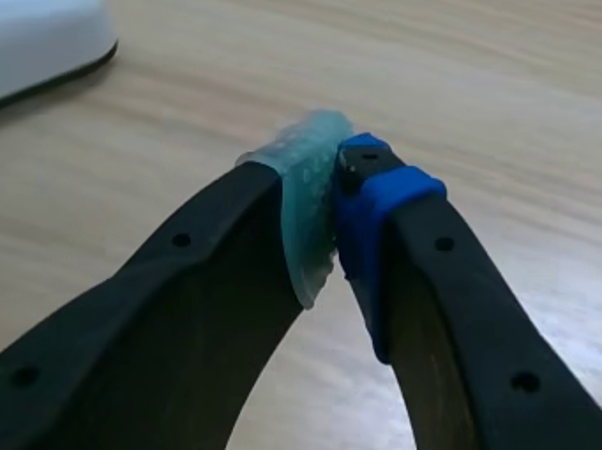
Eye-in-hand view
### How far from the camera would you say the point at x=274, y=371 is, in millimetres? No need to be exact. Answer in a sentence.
The depth of the point at x=274, y=371 is 248 millimeters.

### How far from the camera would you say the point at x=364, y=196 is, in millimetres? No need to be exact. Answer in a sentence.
The depth of the point at x=364, y=196 is 105 millimeters.

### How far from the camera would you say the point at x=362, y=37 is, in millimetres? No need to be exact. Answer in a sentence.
The depth of the point at x=362, y=37 is 336 millimeters.

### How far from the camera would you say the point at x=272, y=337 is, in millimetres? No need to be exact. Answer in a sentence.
The depth of the point at x=272, y=337 is 116 millimeters.

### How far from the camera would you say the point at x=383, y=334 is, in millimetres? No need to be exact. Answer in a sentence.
The depth of the point at x=383, y=334 is 111 millimeters.

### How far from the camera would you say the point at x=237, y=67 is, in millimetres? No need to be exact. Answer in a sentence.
The depth of the point at x=237, y=67 is 328 millimeters.

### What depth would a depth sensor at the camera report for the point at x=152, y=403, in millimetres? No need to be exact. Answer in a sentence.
The point at x=152, y=403 appears at a camera distance of 82 millimeters.

